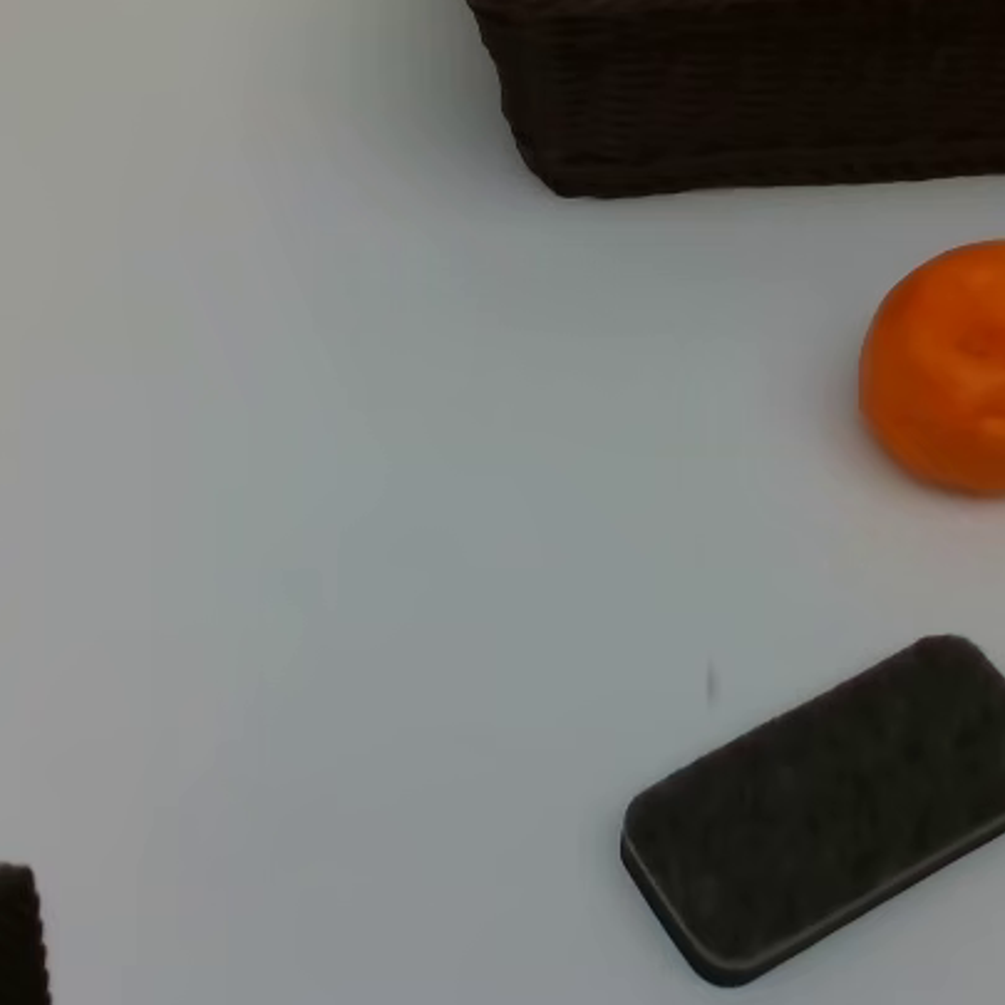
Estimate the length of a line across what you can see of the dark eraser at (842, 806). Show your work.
Real size ~ 5.2 cm
Opposite edges: (787, 713), (895, 894)
Size in pixels = sqrt((895 - 787)**2 + (894 - 713)**2) = 211 px
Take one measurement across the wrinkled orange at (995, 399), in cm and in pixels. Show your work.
Real size ~ 7.5 cm
Opposite edges: (995, 241), (995, 497)
Size in pixels = 497 - 241 = 256 px
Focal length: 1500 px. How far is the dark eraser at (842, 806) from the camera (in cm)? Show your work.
Depth = focal length * real size / size in pixels = 1500 * 5.2 / 211 = 37.0 cm
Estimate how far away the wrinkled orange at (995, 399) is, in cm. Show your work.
Depth = focal length * real size / size in pixels = 1500 * 7.5 / 256 = 43.9 cm
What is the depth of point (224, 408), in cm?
47.1
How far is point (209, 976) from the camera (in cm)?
37.0
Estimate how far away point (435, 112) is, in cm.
54.8
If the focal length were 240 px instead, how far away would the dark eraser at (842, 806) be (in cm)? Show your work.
Depth = focal length * real size / size in pixels = 240 * 5.2 / 211 = 5.9 cm
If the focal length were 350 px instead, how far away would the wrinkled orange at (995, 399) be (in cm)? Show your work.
Depth = focal length * real size / size in pixels = 350 * 7.5 / 256 = 10.3 cm
